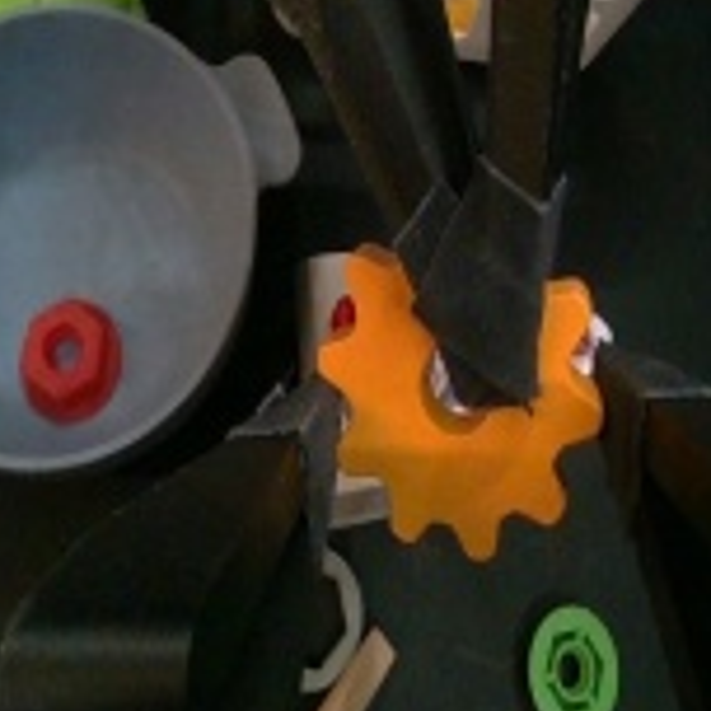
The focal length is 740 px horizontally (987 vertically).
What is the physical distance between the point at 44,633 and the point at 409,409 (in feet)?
0.229

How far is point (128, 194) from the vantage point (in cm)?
33.1

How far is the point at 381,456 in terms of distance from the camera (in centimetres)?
13.3

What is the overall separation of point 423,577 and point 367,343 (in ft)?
0.656

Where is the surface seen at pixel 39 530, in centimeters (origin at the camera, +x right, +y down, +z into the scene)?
(-12.6, 5.2, 31.0)

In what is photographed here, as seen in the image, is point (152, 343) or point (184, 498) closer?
point (184, 498)

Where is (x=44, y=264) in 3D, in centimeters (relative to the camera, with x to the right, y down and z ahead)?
(-13.1, -2.9, 32.3)

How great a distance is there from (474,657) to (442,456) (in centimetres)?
19.9

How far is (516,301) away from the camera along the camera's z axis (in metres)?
0.122

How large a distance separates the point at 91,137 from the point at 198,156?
5.1cm

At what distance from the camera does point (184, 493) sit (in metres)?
0.098

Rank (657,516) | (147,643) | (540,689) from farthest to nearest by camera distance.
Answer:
(540,689) → (657,516) → (147,643)

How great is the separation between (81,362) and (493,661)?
0.630ft

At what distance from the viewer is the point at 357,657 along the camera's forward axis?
0.301m

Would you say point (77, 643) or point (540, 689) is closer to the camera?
point (77, 643)

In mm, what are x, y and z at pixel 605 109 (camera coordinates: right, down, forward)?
(141, -104, 398)

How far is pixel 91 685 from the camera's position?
74 mm

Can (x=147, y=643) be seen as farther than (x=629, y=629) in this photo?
No

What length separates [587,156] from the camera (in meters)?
0.388

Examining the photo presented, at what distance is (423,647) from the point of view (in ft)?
1.016

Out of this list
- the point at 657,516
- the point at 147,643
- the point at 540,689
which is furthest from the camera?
the point at 540,689

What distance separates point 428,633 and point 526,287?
213 millimetres

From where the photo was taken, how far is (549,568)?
1.061ft
